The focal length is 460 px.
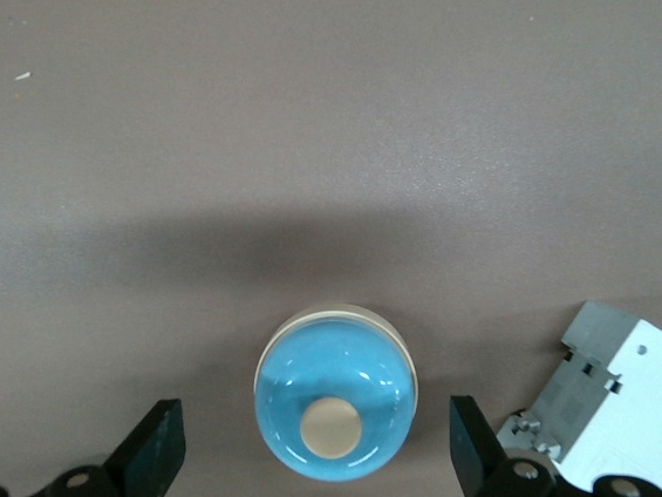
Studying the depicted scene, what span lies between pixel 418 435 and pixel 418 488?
0.023 metres

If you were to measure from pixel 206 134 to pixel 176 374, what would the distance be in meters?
0.099

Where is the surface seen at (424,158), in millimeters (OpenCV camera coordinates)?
(37, -35, 177)

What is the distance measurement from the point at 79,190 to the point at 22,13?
7.3cm

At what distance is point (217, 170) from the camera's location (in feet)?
0.597

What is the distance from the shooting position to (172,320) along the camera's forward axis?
0.615ft

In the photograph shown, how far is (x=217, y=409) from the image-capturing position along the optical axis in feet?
0.622

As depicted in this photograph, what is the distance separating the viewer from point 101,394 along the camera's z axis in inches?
7.53

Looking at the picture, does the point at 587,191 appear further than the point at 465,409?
Yes

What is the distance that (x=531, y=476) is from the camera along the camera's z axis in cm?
10.1

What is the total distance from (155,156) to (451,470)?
0.579 feet

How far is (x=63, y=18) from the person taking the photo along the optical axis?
0.592 ft

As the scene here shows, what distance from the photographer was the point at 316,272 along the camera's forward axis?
0.183 m

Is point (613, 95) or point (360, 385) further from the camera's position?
point (613, 95)

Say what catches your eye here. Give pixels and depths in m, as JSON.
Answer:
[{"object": "glossy blue dome bell", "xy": [335, 413], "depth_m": 0.146}, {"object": "white block", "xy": [630, 386], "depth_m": 0.146}]

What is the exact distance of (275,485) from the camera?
0.191 m

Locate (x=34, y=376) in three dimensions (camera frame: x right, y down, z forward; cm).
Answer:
(-12.3, 5.3, 19.2)
